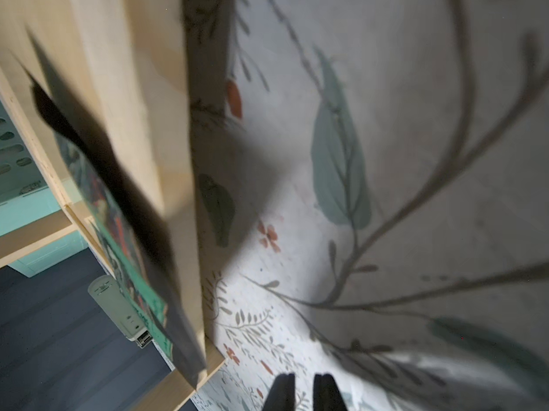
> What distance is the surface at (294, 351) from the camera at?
0.122 m from the camera.
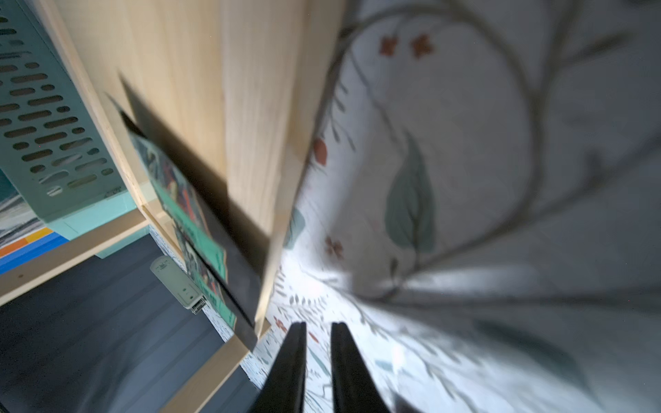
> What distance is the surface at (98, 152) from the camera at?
0.248 m from the camera.
